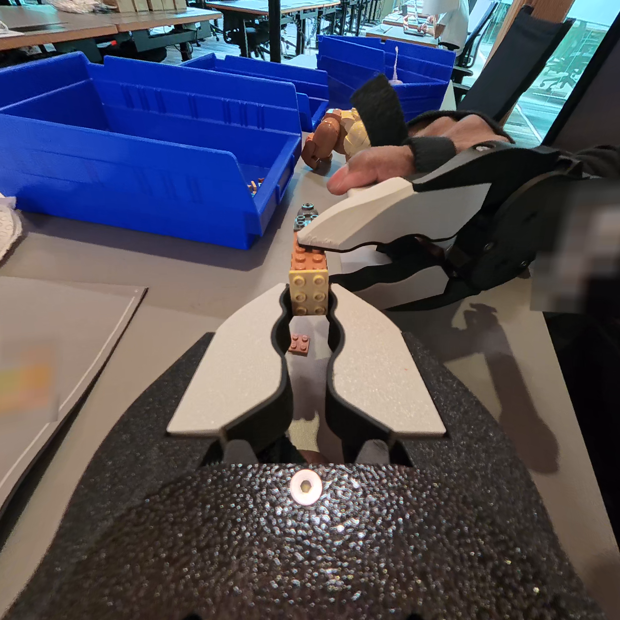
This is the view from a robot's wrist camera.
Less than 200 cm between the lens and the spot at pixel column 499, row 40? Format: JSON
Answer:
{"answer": true}
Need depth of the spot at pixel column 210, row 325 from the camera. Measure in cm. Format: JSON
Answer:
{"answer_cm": 22.0}
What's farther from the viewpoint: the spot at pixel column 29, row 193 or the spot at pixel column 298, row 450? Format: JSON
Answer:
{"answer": "spot at pixel column 29, row 193"}
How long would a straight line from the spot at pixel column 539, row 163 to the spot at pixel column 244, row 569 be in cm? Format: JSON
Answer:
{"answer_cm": 18.0}
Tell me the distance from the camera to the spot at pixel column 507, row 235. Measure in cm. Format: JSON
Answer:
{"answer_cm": 14.3}
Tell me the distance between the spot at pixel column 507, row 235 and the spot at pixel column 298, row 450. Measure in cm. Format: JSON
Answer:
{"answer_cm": 17.7}
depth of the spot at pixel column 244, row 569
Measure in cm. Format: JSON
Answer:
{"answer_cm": 4.0}
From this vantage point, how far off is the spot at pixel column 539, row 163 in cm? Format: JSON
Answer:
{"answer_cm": 12.2}
